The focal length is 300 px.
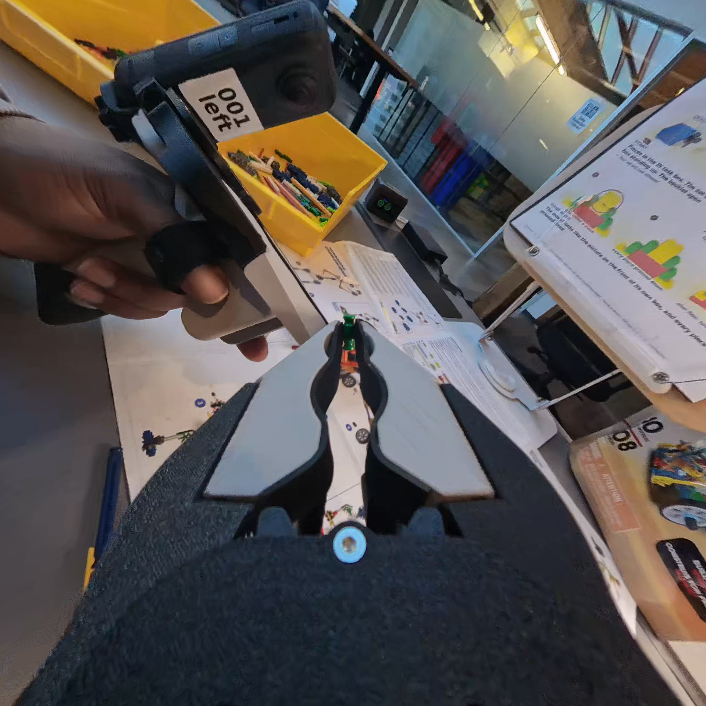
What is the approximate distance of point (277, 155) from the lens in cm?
54.5

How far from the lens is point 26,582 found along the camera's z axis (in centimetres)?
12.2

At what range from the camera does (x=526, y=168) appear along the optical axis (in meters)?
3.589

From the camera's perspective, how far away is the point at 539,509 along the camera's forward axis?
0.200ft

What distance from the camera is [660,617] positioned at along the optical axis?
12.04 inches

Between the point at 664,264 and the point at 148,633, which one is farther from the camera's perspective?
the point at 664,264

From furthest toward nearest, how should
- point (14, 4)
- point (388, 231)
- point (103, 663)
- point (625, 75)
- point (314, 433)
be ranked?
1. point (625, 75)
2. point (388, 231)
3. point (14, 4)
4. point (314, 433)
5. point (103, 663)

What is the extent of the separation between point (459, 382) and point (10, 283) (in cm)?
42.9

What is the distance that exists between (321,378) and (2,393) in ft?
0.592

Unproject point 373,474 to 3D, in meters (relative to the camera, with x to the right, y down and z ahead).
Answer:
(0.005, 0.031, 0.075)

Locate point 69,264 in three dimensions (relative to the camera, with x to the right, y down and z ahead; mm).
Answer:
(-143, -44, 149)

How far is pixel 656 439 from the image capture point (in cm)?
38.2

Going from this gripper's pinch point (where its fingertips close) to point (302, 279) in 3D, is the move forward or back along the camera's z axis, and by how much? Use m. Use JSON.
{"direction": "forward", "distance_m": 0.203}

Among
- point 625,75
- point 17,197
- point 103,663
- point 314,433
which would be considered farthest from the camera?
point 625,75

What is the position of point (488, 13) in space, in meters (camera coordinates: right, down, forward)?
(1.753, -4.385, 3.821)

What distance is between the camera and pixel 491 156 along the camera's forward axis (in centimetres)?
400.8

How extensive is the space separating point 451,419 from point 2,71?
0.526 meters

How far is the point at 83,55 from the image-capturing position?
294mm

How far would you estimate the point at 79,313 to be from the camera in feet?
0.545

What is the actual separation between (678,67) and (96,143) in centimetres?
475.4

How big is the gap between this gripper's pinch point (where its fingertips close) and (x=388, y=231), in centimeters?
53.7

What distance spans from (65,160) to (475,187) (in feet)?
18.542

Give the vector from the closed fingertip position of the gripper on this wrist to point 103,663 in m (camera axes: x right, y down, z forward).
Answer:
(-0.033, 0.056, -0.113)

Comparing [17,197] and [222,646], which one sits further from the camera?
[17,197]

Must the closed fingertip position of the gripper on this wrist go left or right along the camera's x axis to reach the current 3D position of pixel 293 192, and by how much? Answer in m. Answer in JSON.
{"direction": "left", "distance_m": 0.094}

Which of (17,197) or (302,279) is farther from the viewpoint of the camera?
(302,279)

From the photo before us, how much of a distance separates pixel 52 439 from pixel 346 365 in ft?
0.644
